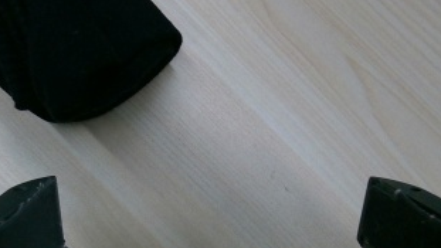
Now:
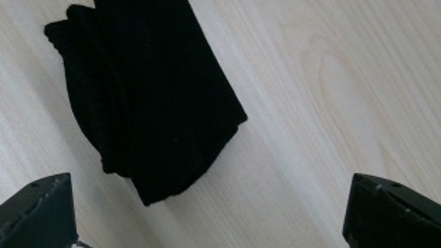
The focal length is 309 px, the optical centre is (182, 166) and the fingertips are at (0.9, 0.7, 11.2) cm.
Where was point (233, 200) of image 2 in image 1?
[190, 138]
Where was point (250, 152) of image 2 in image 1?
[200, 84]
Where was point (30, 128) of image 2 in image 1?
out of view
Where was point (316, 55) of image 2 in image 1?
out of view
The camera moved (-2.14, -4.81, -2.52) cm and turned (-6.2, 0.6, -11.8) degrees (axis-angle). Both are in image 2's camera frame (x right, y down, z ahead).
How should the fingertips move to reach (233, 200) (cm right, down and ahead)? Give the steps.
Match in image 1: (190, 138)
Lens distortion: small
Without the rotation = (190, 138) rotated by (6.2, -0.6, 11.8) degrees = (196, 106)
Disparity in y = 106 - 200 = -94 px
Pixels from centre = 106 - 166 = -60 px
Depth = (focal length * move down - pixels from centre * move ahead) / disparity = (309 * (-4.81) - (-60) * (-2.52)) / (-94) = (-1486.29 - 151.2) / (-94) = -1637.49 / (-94) = 17.4 cm
Right of the camera = (x - centre x) * depth / focal length = (233 - 182) * 17.4 / 309 = 2.9 cm
Down from the camera = (y - centre y) * depth / focal length = (200 - 166) * 17.4 / 309 = 1.9 cm
From the fingertips = (right, down, depth) - fingertips = (2.9, 1.9, 17.4) - (0.9, 0.7, 11.2) = (2.0, 1.2, 6.2) cm
Between the fingers? no
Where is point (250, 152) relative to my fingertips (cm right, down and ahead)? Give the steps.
Match in image 1: (200, 84)
Lens distortion: small
Without the rotation = (200, 84) rotated by (6.2, -0.6, 11.8) degrees = (218, 53)
Disparity in y = 53 - 152 = -99 px
Pixels from centre = 53 - 166 = -113 px
Depth = (focal length * move down - pixels from centre * move ahead) / disparity = (309 * (-4.81) - (-113) * (-2.52)) / (-99) = (-1486.29 - 284.76) / (-99) = -1771.05 / (-99) = 17.9 cm
Right of the camera = (x - centre x) * depth / focal length = (250 - 182) * 17.9 / 309 = 3.9 cm
Down from the camera = (y - centre y) * depth / focal length = (152 - 166) * 17.9 / 309 = -0.8 cm
From the fingertips = (right, down, depth) - fingertips = (3.9, -0.8, 17.9) - (0.9, 0.7, 11.2) = (3.0, -1.5, 6.7) cm
Between the fingers? no
